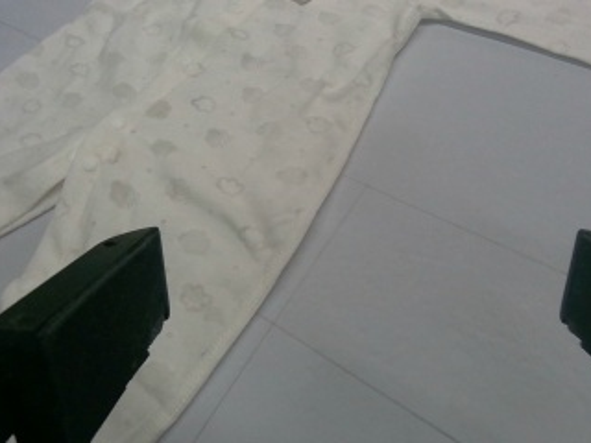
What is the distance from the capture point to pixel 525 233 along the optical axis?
7.70 inches

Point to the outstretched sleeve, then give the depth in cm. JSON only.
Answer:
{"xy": [582, 32], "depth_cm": 25.0}

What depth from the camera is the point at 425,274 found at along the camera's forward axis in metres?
0.196

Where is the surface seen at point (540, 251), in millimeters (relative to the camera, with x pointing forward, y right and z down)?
(190, 121, 15)

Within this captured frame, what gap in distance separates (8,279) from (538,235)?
290 millimetres

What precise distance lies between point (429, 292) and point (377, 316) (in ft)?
0.092

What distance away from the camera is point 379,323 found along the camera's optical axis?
0.189 meters

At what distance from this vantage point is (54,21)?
0.367 metres

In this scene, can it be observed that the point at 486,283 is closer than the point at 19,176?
Yes

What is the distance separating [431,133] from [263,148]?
4.02 inches

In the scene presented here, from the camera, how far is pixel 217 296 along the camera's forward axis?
207 mm

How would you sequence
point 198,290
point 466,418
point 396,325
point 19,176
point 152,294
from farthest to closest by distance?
1. point 19,176
2. point 198,290
3. point 396,325
4. point 466,418
5. point 152,294

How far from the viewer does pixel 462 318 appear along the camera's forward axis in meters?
0.183

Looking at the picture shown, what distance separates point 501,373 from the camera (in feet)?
0.553

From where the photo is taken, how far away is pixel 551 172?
208mm

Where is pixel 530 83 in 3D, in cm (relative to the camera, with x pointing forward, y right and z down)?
(23.9, 14.7, -8.6)

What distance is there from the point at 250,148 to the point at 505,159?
0.492ft

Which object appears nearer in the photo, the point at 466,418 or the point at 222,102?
the point at 466,418
